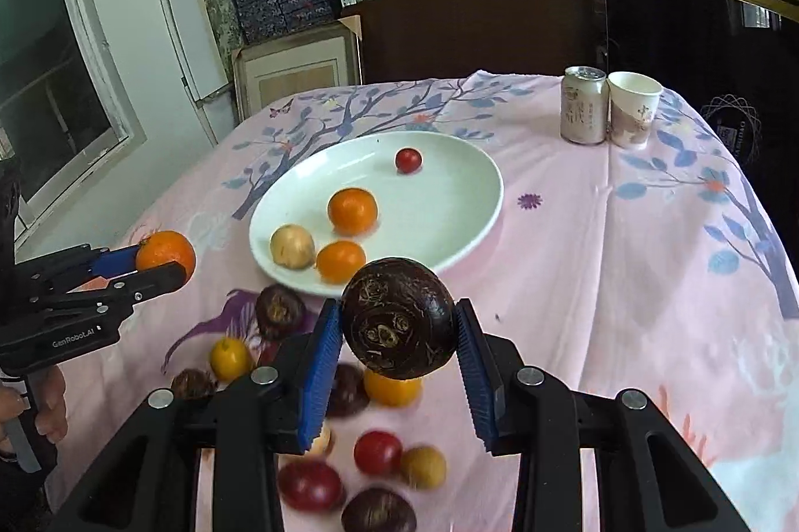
(1) Please check if the pale yellowish fruit's width goes beyond 8 cm. Yes or no?
Solution: no
(2) Tell me how far into the scene the pale drink can sits, measured from the camera. (Unit: centimeters)
Solution: 37.7
(3) So how far is the paper cup seen at column 633, row 108 from the pale drink can seen at column 584, row 105 in centimeters?
Solution: 6.3
(4) How far does the pale yellowish fruit lie from the point of view of this shot in centimeters?
Solution: 30.7
